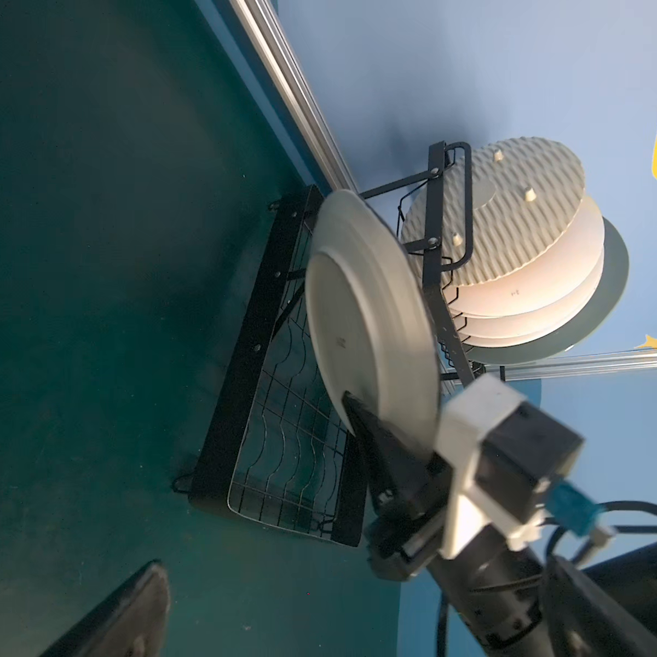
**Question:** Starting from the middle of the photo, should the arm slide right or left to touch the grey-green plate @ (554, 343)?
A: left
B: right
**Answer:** B

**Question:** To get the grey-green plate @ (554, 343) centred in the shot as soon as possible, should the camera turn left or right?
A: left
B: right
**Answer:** B

